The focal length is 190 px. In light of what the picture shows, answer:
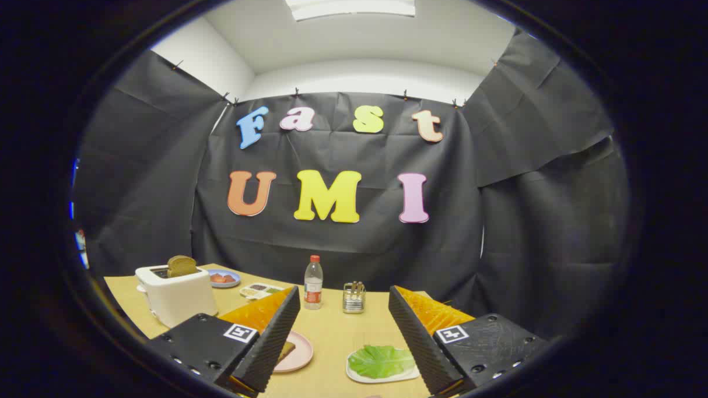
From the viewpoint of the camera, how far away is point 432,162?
1021mm

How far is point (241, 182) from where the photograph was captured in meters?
1.021

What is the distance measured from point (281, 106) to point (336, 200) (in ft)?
2.965

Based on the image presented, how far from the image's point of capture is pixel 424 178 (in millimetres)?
1016

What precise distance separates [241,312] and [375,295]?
2.468 feet

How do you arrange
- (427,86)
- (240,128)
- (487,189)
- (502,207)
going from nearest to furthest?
(502,207) < (487,189) < (240,128) < (427,86)

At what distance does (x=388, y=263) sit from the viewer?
948mm

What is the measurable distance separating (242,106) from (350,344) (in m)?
1.778

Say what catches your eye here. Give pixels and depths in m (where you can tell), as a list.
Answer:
- pale yellow wooden worktop [330, 341]: 0.340 m
- white tray [382, 377]
- pink round plate [302, 353]
- clear bottle [313, 282]
- white toaster [175, 295]

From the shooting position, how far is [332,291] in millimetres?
744

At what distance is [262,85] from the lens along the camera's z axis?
1392mm

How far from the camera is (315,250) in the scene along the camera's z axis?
3.127 ft

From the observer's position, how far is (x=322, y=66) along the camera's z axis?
140.5cm

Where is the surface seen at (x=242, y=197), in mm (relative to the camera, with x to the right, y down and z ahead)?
(-674, -17, 1000)

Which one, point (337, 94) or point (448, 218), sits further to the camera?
point (337, 94)

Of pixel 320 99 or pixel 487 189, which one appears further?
pixel 320 99

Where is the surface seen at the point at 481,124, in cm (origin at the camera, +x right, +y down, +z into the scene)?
(80.5, -54.7, 89.2)

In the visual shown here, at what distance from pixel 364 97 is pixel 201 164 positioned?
4.108ft
